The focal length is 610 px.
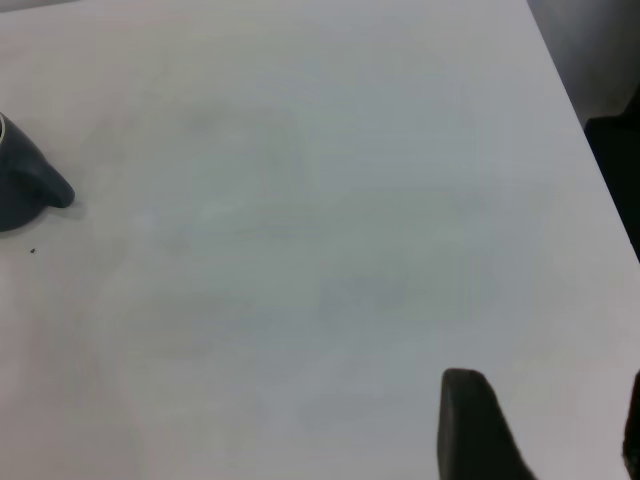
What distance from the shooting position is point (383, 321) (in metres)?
0.500

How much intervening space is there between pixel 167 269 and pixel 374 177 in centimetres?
20.8

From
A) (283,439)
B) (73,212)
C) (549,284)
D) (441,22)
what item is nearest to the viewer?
(283,439)

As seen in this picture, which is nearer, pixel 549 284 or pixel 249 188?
pixel 549 284

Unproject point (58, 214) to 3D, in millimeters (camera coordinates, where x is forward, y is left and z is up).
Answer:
(569, 238, 28)

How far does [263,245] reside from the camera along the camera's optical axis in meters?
0.542

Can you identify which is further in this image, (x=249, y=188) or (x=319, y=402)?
(x=249, y=188)

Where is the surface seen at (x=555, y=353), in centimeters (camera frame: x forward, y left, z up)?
(48.0, -18.9, -8.5)

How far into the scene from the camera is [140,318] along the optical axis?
20.19 inches

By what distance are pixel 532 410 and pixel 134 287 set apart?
337mm

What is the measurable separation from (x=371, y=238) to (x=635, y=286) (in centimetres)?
22.0

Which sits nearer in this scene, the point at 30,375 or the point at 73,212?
the point at 30,375

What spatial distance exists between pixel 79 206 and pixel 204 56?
21.6cm

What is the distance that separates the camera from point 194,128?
61.3 centimetres

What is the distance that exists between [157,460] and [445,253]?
0.286 meters

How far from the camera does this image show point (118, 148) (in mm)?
604

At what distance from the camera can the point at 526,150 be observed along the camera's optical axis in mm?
579

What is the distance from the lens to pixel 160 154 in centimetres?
59.8

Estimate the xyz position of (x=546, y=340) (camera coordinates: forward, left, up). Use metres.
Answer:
(0.486, -0.184, -0.076)

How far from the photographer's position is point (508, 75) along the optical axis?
627 millimetres

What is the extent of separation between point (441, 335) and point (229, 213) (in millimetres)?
219

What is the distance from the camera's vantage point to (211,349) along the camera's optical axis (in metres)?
0.496

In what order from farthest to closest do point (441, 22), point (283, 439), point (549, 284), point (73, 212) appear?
point (441, 22) > point (73, 212) > point (549, 284) > point (283, 439)
